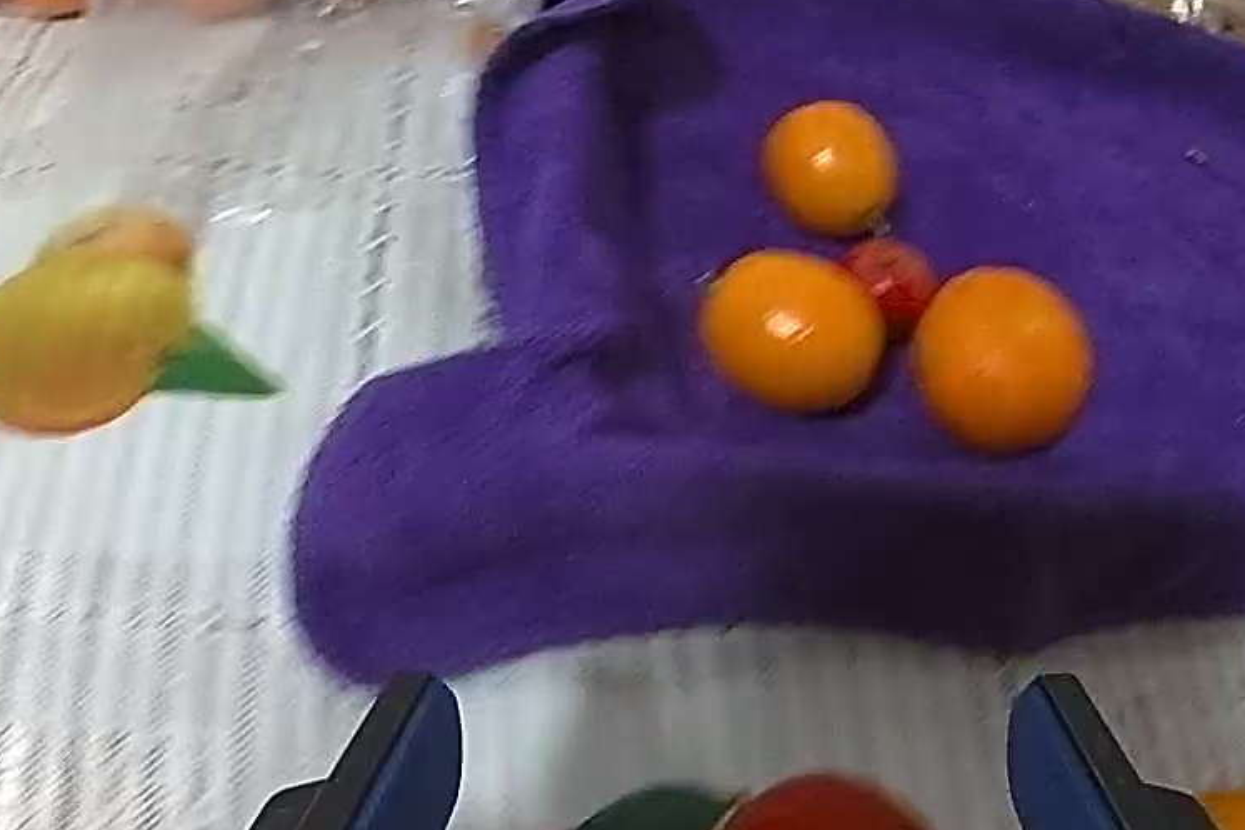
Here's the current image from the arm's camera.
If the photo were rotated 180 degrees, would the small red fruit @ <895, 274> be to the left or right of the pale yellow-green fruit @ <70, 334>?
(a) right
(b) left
b

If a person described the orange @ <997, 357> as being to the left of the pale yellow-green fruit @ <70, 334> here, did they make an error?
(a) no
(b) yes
b

